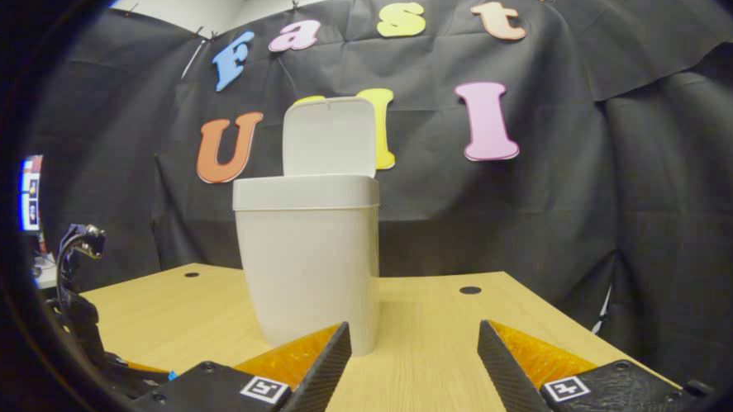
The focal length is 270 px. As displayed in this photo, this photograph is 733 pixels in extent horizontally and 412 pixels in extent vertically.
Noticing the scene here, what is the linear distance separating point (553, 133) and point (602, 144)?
182 millimetres

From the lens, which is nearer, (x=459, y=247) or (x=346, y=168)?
(x=346, y=168)

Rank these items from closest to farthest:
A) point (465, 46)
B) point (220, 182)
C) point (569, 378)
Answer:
point (569, 378), point (465, 46), point (220, 182)

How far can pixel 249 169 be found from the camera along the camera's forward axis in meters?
0.903

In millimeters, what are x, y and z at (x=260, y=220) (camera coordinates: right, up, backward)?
(-143, -20, -334)

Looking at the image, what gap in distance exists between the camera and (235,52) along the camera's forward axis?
3.218ft

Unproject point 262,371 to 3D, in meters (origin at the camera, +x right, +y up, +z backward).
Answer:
(-0.051, -0.080, -0.087)

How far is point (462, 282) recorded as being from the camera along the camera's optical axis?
0.664 metres

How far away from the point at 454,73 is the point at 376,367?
0.934 m

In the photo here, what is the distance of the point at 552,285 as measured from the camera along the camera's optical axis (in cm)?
64.8

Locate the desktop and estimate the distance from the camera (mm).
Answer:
(430,401), 220 mm

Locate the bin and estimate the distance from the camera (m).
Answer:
(308, 270), 0.332 m

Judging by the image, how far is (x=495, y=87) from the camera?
2.257 ft

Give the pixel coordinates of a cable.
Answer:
(62, 261)

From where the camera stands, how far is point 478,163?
0.710 meters

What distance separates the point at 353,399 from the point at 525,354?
0.261m

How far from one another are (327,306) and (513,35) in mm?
1095

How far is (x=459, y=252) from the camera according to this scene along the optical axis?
744 mm

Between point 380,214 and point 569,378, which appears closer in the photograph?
point 569,378

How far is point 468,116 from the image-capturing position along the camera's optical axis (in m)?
0.721
